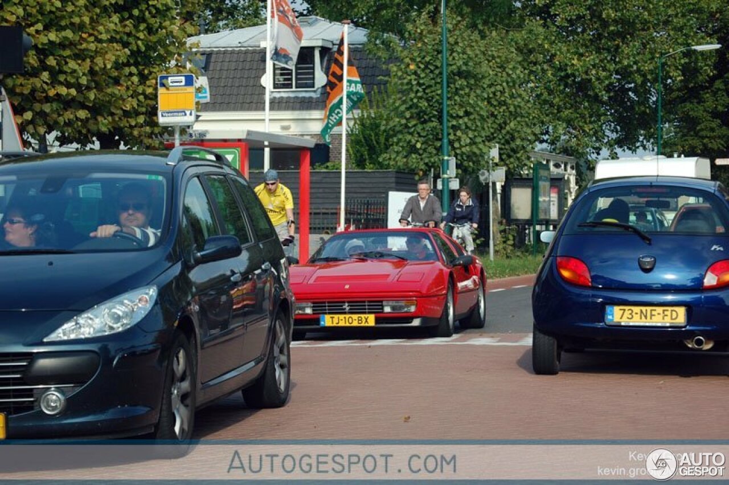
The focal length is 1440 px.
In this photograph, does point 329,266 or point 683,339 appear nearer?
point 683,339

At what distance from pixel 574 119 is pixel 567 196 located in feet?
53.7

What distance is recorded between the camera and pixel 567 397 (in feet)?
32.7

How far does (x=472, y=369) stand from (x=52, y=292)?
5.65 meters

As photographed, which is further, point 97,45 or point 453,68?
point 453,68

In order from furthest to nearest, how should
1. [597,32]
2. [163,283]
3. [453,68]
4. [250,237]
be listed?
[597,32] → [453,68] → [250,237] → [163,283]

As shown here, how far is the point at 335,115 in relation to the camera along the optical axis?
34.4 meters

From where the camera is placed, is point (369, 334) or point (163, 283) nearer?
point (163, 283)

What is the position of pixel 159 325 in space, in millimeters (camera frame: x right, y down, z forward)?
(-1004, 407, 7051)

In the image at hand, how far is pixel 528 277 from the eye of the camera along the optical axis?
3344 cm

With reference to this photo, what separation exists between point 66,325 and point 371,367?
5.82 m

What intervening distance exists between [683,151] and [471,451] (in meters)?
59.0

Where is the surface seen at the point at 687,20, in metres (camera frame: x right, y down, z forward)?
(12.40, -8.52, 55.31)

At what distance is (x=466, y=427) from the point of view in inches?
333

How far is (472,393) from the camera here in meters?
10.2

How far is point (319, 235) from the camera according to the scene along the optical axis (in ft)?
138

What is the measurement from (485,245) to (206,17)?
29990 mm

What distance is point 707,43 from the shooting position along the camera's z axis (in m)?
56.8

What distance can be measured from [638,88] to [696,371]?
46449mm

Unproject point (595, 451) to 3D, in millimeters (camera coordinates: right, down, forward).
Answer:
(1205, 1091, 7523)

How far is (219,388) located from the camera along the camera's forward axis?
8148mm

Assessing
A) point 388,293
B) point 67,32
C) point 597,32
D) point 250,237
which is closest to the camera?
point 250,237

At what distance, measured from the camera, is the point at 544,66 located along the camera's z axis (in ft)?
174
